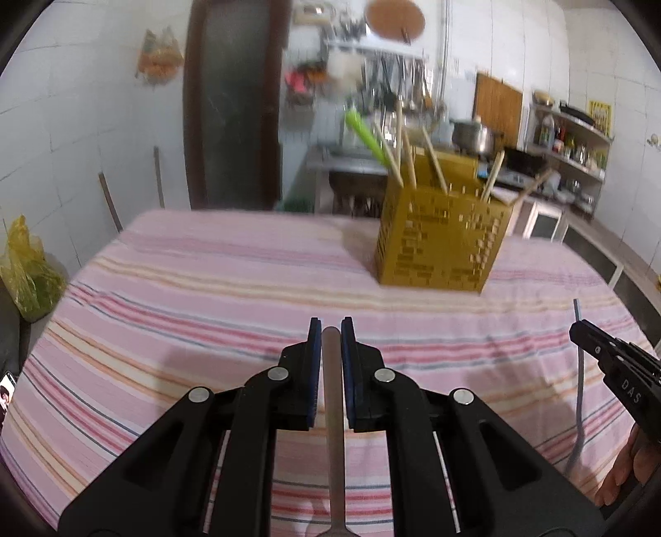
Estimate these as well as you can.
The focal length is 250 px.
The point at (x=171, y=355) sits 19.1 cm from the camera.
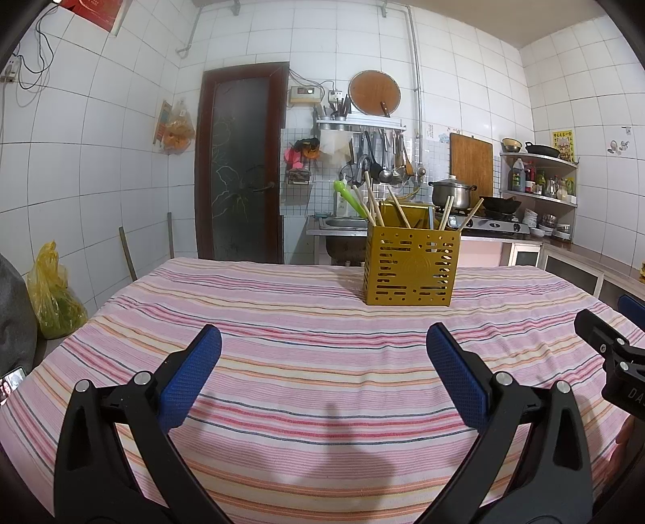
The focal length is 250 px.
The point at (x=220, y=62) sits 132.3 cm from the camera.
